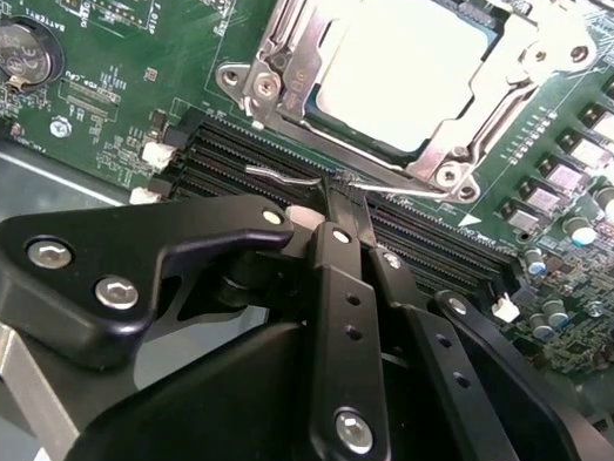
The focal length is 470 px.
depth reading for the flat square silver-grey metal cpu at 409,63 ... 14 cm
depth reading for the point at 487,366 ... 11 cm
depth reading for the green circuit board at 103,34 ... 15 cm
